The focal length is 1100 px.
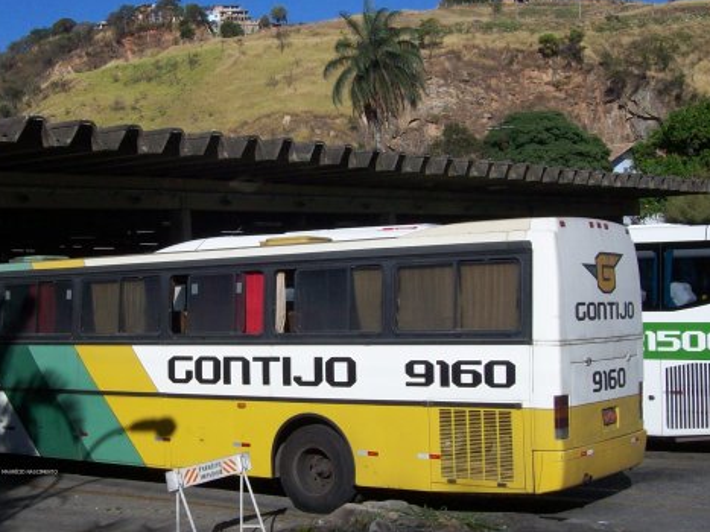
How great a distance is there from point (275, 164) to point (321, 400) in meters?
9.52

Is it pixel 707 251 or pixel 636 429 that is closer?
pixel 636 429

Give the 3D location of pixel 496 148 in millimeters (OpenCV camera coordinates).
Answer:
(10209, -8504, 80277)

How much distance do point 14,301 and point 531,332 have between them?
788cm

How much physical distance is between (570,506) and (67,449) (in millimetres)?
6666

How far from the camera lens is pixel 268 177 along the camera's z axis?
23155mm

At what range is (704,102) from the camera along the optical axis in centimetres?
7063

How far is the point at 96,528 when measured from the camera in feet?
38.8

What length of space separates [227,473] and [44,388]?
227 inches

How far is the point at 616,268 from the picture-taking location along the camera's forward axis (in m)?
11.8

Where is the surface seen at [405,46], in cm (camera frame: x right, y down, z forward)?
(253, -1111, 5624)

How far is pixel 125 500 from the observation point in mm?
13489

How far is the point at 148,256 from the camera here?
1391 cm

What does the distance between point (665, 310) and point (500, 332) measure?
5.42 meters

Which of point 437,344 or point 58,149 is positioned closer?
point 437,344

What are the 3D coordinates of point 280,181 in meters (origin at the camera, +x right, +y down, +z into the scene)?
(-1.63, -1.84, 24.08)

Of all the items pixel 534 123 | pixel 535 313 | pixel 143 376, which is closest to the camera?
pixel 535 313

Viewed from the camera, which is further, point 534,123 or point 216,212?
point 534,123

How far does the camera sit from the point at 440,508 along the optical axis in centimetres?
1231

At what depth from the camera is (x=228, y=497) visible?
13.4 m

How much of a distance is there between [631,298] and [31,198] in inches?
493

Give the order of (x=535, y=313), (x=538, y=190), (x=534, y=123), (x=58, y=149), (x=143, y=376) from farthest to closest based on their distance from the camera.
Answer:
(x=534, y=123)
(x=538, y=190)
(x=58, y=149)
(x=143, y=376)
(x=535, y=313)

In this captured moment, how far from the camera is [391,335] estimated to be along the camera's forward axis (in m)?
11.6
